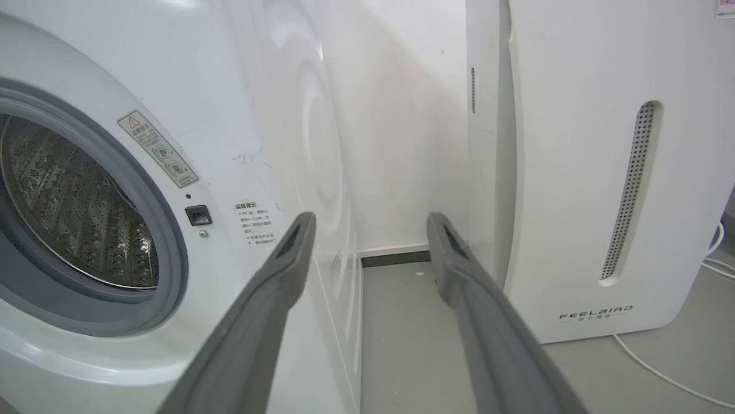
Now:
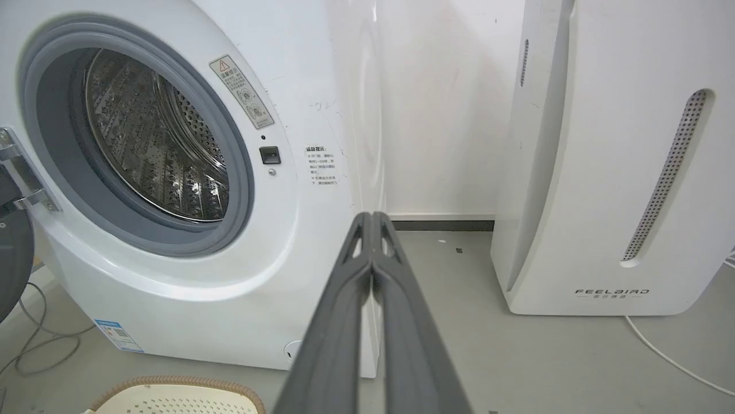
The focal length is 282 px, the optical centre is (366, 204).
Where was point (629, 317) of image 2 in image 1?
[617, 335]
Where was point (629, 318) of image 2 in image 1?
[617, 337]
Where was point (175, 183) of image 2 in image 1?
[121, 244]
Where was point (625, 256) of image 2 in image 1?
[602, 275]
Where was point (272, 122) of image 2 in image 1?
[196, 178]
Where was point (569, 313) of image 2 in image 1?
[557, 339]
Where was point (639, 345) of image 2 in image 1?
[632, 365]
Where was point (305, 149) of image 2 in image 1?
[235, 207]
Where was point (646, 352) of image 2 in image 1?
[641, 372]
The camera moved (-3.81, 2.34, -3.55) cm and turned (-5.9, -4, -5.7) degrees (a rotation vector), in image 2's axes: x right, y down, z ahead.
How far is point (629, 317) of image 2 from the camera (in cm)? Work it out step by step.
In image 1: (617, 335)
Lens distortion: too large to triangulate
Depth by eye ≈ 62.0 cm
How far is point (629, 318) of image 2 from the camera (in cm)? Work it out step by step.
In image 1: (617, 337)
Lens distortion: too large to triangulate
Depth by eye ≈ 61.5 cm
